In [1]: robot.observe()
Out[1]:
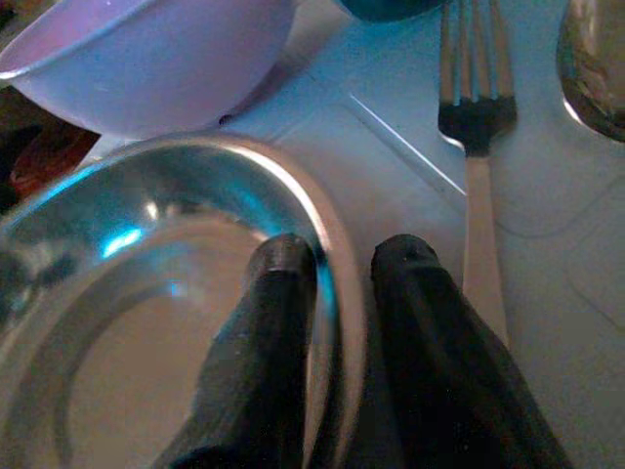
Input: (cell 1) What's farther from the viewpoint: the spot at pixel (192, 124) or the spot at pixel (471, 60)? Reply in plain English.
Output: Comparing the spot at pixel (192, 124) with the spot at pixel (471, 60), the object at greater depth is the spot at pixel (192, 124).
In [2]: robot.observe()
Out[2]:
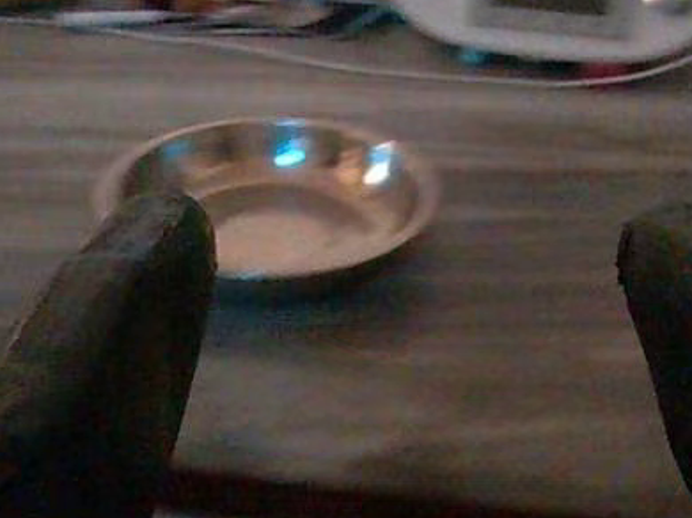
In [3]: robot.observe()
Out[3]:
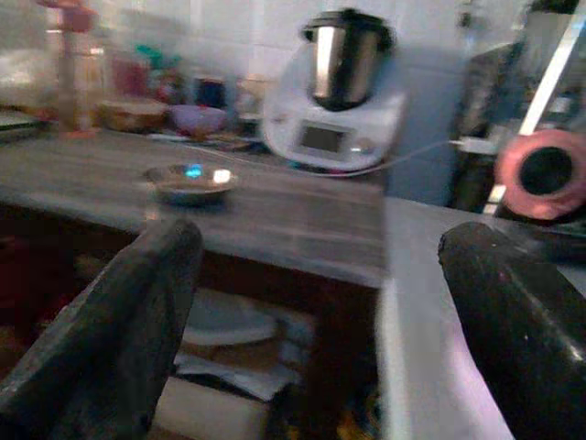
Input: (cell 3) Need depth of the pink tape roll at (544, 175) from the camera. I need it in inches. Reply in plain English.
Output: From the lens, the pink tape roll at (544, 175) is about 23.8in away.
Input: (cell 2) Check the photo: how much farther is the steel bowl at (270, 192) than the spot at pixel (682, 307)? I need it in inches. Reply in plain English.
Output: The steel bowl at (270, 192) is more remote from the camera than the spot at pixel (682, 307) by 10.1in.
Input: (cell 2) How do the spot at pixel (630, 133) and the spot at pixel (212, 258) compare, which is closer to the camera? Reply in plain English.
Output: Of the spot at pixel (212, 258) and the spot at pixel (630, 133), the one nearer the lens is the spot at pixel (212, 258).
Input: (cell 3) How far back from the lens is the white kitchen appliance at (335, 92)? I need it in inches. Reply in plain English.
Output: The white kitchen appliance at (335, 92) lies at roughly 31.3in from the camera.
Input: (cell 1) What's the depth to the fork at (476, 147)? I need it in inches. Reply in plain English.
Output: The picture puts the fork at (476, 147) at a depth of 4.7in.
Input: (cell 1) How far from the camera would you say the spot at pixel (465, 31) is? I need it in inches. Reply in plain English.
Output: The spot at pixel (465, 31) lies at roughly 5.5in from the camera.
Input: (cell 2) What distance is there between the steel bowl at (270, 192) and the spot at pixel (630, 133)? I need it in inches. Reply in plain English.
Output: The Euclidean distance from the steel bowl at (270, 192) to the spot at pixel (630, 133) measures 9.9in.
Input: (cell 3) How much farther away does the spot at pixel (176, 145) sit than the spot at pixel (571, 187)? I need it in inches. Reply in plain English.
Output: The extra depth of the spot at pixel (176, 145) over the spot at pixel (571, 187) is 9.5in.
